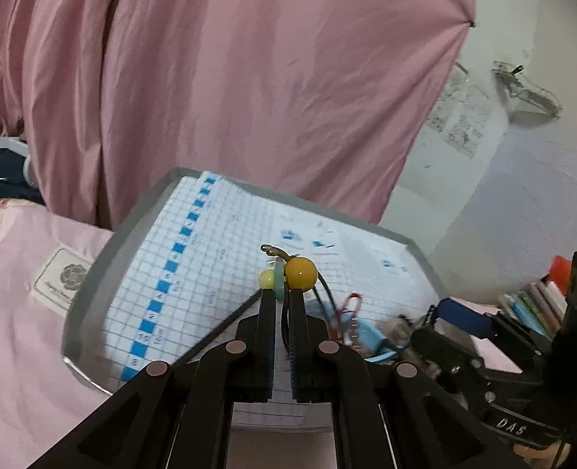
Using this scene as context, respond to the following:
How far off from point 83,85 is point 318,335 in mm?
666

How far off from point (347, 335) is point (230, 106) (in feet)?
2.040

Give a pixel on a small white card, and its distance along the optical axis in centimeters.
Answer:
(64, 279), 13.3 centimeters

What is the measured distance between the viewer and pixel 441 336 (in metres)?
0.130

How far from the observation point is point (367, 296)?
10.15 inches

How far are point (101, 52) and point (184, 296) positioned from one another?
0.618 metres

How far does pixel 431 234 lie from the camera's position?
40.38 inches

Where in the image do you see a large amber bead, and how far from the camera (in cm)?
(300, 273), 12.3 cm

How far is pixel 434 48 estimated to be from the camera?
0.494 metres

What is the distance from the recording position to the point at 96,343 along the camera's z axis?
0.111 m

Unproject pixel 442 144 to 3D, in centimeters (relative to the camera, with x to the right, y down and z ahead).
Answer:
(57.3, -32.9, 77.5)

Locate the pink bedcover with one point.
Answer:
(8, 345)

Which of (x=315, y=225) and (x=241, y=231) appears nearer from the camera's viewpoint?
(x=241, y=231)

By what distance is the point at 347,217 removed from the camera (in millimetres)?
332

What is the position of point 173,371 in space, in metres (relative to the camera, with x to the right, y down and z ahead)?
(-0.036, 0.043, 0.066)

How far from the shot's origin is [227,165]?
0.695 meters

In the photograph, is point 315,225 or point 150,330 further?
point 315,225

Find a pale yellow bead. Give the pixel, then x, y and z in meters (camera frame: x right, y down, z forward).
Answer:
[265, 279], at (-0.012, 0.023, 0.129)

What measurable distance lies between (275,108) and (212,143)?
0.199 meters

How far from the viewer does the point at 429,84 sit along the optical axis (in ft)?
1.876

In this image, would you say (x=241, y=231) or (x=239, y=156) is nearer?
(x=241, y=231)
